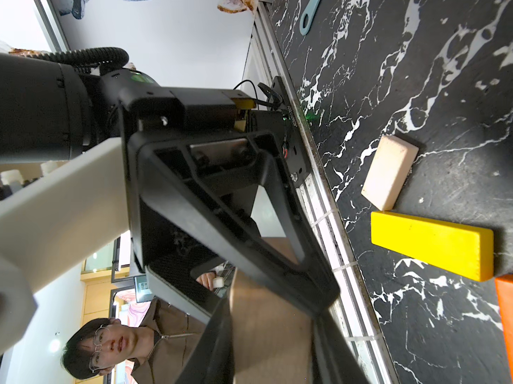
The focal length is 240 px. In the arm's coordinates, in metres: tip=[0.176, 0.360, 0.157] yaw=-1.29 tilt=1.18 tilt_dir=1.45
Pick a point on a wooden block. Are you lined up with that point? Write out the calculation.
Wooden block: at (450, 246)
Going straight down, the gripper lands at: (472, 254)
Offset right in the image ≈ -0.013 m
Offset up in the image ≈ 0.001 m
Image right, in the arm's axes = (cos(yaw), sin(yaw)) = (cos(-1.29), sin(-1.29)) = (0.277, -0.961)
Image up, in the arm's axes = (-sin(yaw), cos(yaw)) = (0.961, 0.277)
Move = offset right · image right + offset up · image up = -0.013 · (0.277, -0.961) + 0.001 · (0.961, 0.277) = (-0.003, 0.013) m
Target = tip + move = (0.176, 0.360) + (-0.003, 0.013) = (0.173, 0.373) m
Length of the move = √((-0.003)² + 0.013²) = 0.013 m
Lined up (within 0.02 m)? 0.013 < 0.02, so yes
